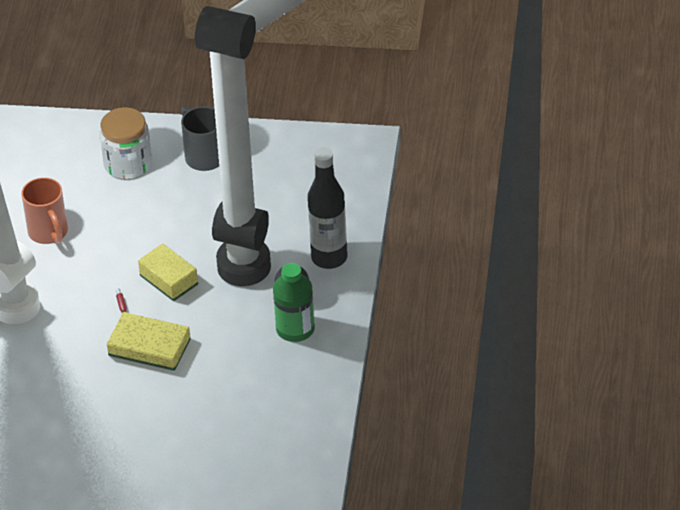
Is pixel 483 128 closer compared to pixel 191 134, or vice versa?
pixel 191 134

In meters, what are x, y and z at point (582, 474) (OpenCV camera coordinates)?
(0.462, 0.418, 5.488)

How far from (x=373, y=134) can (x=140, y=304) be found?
540 millimetres

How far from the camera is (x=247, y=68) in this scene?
6328mm

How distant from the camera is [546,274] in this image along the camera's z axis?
586.0cm

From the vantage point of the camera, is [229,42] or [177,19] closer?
[229,42]

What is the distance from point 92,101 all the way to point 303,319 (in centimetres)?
184.0

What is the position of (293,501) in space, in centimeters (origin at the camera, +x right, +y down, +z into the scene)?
(-7.0, 37.3, 435.3)

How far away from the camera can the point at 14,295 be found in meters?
4.60

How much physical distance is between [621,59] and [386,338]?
3.163 feet

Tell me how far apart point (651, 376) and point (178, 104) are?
1.26 meters

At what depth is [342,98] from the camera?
6.25 metres

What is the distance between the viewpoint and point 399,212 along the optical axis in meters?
6.00

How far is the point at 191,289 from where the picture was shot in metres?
4.67

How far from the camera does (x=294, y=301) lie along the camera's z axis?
4515 mm

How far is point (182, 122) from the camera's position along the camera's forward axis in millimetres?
4824

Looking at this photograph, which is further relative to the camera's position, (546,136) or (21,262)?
(546,136)
